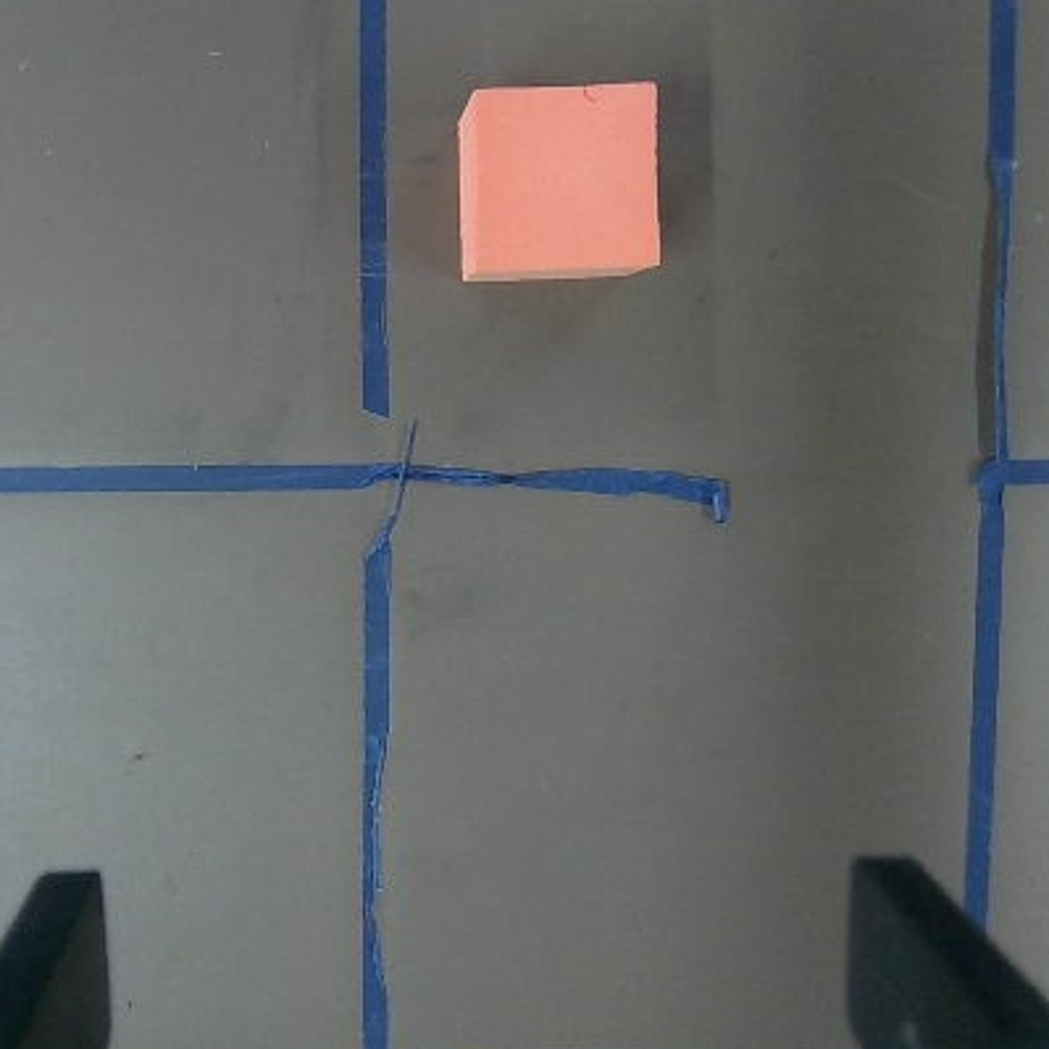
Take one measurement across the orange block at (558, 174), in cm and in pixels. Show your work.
Real size ≈ 6.2 cm
Edges: (556, 87), (561, 276)
Size in the image = √((561 - 556)² + (276 - 87)²) = 189 px
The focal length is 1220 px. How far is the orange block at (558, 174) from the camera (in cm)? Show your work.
Distance = focal length · real size / size in the image = 1220 · 6.2 / 189 = 40.0 cm
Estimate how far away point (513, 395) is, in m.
0.468
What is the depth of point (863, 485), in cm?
47.1
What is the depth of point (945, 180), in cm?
46.1
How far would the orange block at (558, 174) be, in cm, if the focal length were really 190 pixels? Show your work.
Distance = focal length · real size / size in the image = 190 · 6.2 / 189 = 6.2 cm
